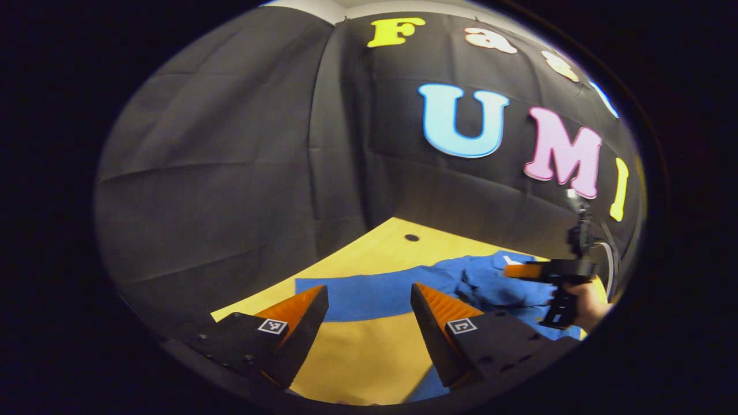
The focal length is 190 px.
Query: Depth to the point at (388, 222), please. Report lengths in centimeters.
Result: 75.7 centimeters
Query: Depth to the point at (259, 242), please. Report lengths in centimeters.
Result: 61.9 centimeters
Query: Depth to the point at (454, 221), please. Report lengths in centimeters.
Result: 67.2 centimeters
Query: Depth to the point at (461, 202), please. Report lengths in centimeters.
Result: 62.8 centimeters
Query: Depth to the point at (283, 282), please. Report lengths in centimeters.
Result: 35.4 centimeters
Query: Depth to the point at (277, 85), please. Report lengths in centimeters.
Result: 47.9 centimeters
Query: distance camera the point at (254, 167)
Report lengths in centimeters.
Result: 54.6 centimeters
